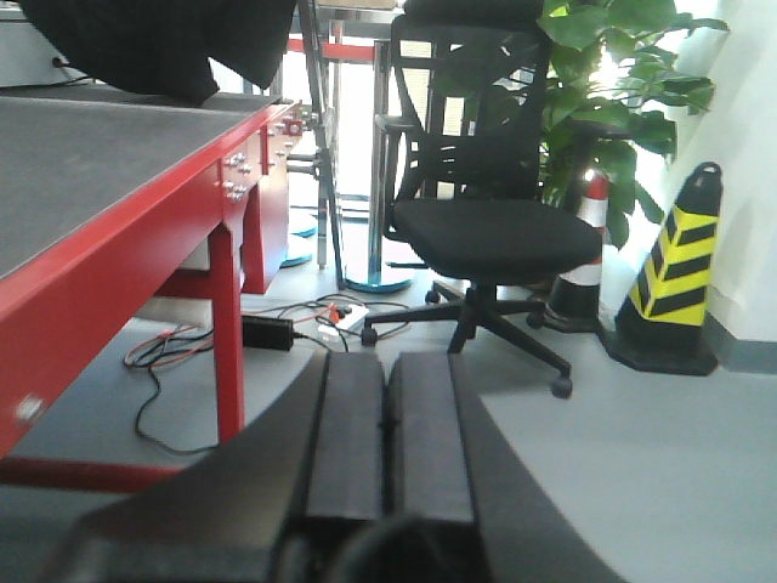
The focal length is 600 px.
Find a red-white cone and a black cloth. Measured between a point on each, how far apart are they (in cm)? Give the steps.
Red-white cone: at (573, 303), depth ≈ 203.7 cm
Black cloth: at (149, 47), depth ≈ 113.9 cm
Offset in the image plane ≈ 122.6 cm
Depth offset = 203.7 - 113.9 = 89.8 cm
Straight-line distance = √(offset in the image plane² + depth offset²) = √(122.6² + 89.8²) = 152.0 cm
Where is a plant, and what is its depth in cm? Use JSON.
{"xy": [586, 30], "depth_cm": 169.9}
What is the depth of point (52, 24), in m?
1.085
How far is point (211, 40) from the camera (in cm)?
118.5
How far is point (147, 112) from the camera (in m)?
1.062
